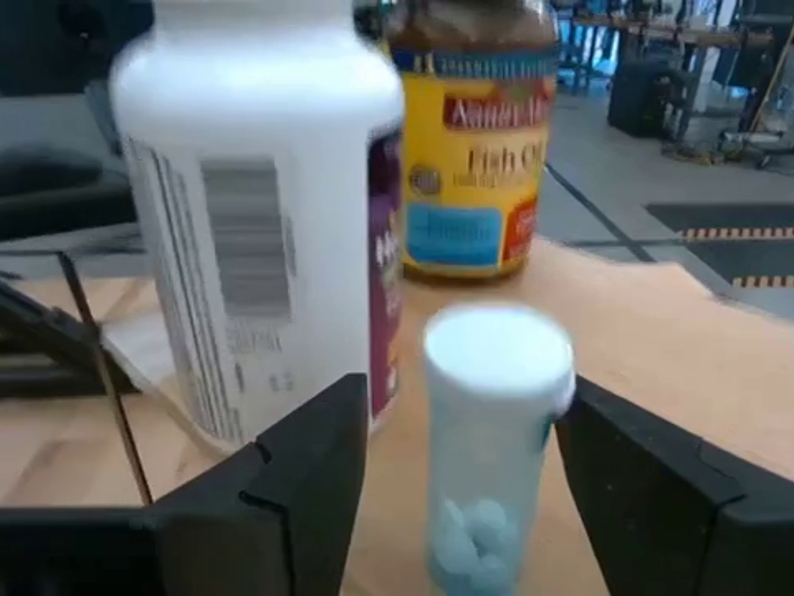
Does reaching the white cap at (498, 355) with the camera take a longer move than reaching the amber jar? No.
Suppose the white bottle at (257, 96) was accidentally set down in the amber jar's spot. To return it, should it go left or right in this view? Left.
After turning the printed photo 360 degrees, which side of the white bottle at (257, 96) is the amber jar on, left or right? Right.
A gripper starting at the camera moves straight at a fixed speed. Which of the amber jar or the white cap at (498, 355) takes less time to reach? The white cap.
